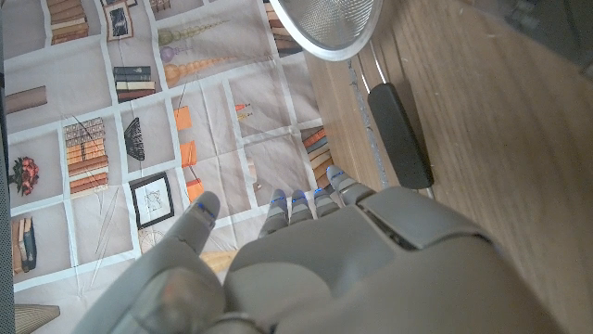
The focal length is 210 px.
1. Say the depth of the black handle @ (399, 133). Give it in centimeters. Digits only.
17.2
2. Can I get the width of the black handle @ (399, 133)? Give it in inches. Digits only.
1.0
